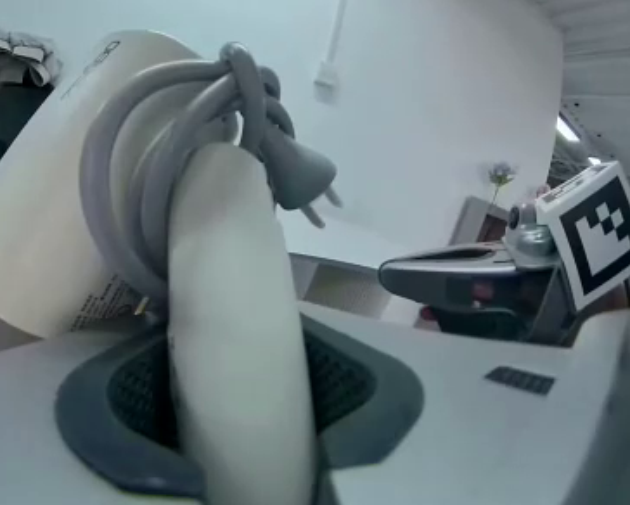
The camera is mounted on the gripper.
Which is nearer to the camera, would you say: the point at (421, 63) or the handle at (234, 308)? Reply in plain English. Between the point at (421, 63) and the handle at (234, 308), the lens is nearest to the handle at (234, 308).
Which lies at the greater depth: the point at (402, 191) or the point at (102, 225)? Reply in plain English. As for the point at (402, 191) and the point at (102, 225), the farther away is the point at (402, 191).
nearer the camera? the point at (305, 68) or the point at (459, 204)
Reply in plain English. In the depth comparison of the point at (305, 68) and the point at (459, 204), the closer one is the point at (305, 68).
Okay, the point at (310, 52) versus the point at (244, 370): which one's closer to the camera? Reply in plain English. Of the point at (310, 52) and the point at (244, 370), nearest the camera position is the point at (244, 370).
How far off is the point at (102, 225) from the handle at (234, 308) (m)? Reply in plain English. Straight-line distance, the handle at (234, 308) to the point at (102, 225): 0.045 m.
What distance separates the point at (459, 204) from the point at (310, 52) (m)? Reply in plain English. The segment joining the point at (459, 204) and the point at (310, 52) has a length of 1.132 m.
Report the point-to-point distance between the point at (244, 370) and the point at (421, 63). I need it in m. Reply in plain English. distance from the point at (244, 370) to the point at (421, 63) is roughly 1.436 m
